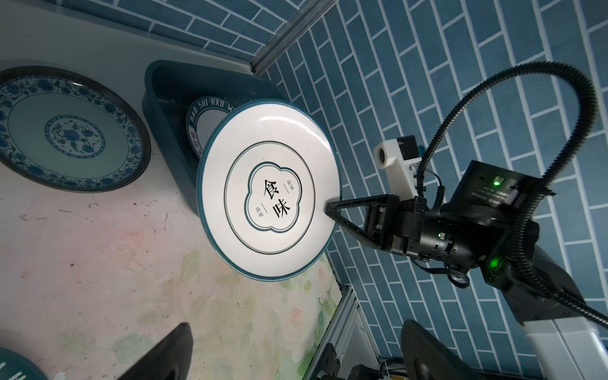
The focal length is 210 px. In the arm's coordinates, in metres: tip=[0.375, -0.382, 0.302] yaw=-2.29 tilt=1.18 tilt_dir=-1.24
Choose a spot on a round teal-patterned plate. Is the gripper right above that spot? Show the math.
Round teal-patterned plate: pixel (74, 140)
Going straight down, the gripper lands at: (108, 327)
Gap right in the picture ≈ -0.098 m
Gap up in the picture ≈ 0.200 m
Picture right, in the arm's axes = (cos(yaw), sin(yaw)) = (cos(-2.29), sin(-2.29)) = (-0.659, -0.752)
Picture up, in the arm's axes = (-sin(yaw), cos(yaw)) = (0.752, -0.659)
Move = gap right × picture right + gap up × picture up = -0.098 × (-0.659, -0.752) + 0.200 × (0.752, -0.659) = (0.215, -0.058) m
New position = tip + move = (0.375, -0.382) + (0.215, -0.058) = (0.590, -0.440) m
Length of the move = √(0.215² + (-0.058)²) = 0.223 m
Lined up (within 0.02 m)? 0.223 ≥ 0.02, so no
